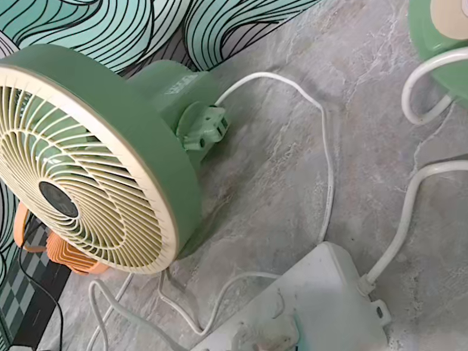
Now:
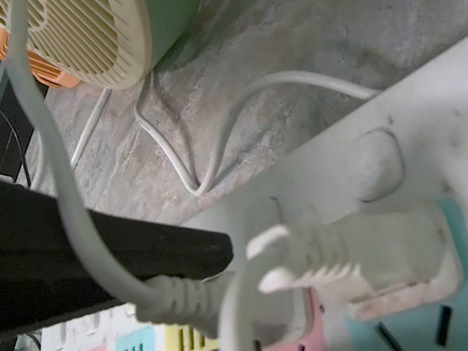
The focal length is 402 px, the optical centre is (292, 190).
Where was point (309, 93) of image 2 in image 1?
[256, 269]
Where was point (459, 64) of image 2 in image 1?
[300, 261]
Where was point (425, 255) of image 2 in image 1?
[295, 323]
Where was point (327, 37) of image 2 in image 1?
[261, 244]
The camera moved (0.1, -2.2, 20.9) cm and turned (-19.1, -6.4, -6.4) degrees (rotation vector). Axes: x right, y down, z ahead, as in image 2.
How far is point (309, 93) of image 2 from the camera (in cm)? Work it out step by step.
Same point in image 1: (256, 269)
Lens distortion: small, but non-square pixels can throw off triangulation
Depth by eye ≈ 16.9 cm
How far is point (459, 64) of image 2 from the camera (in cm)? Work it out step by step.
Same point in image 1: (300, 261)
Lens distortion: small, but non-square pixels can throw off triangulation
Depth by eye ≈ 9.6 cm
